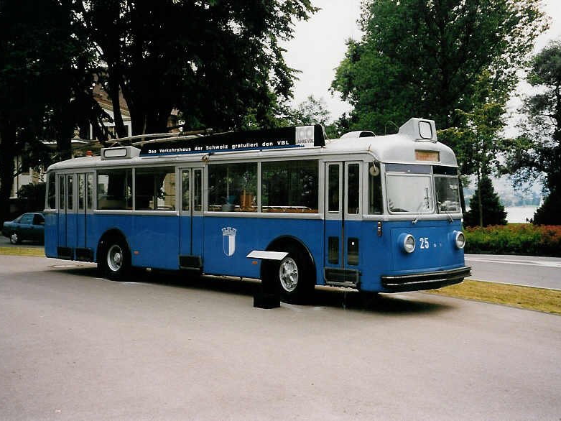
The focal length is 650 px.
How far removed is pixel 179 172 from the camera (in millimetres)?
13351

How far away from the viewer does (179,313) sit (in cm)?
1008

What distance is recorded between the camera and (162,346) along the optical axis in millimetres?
7729

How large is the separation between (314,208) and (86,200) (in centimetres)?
690

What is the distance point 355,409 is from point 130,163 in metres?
10.2

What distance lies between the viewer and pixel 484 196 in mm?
34081

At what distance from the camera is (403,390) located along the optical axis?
5.94 meters

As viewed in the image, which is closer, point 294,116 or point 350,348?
point 350,348

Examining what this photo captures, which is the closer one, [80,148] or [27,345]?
[27,345]

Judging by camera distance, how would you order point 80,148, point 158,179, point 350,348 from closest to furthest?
point 350,348
point 158,179
point 80,148

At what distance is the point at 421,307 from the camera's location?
35.7 feet

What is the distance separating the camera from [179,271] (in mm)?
14360

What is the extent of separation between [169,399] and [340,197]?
5.54 meters

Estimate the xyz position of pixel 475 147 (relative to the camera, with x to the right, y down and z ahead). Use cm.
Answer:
(831, -268, 2789)

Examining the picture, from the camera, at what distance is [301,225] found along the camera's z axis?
11.0m

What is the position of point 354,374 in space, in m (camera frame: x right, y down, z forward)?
(0.73, 1.63, 6.48)

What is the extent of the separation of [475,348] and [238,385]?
10.4 feet

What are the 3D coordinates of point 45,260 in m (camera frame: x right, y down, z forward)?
(-7.31, 1.55, 20.44)

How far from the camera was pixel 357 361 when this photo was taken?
7022mm

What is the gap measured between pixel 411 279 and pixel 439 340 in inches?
73.9

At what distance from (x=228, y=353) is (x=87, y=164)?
9363mm

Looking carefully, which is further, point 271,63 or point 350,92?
point 350,92

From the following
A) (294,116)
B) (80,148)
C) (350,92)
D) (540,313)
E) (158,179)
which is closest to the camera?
(540,313)
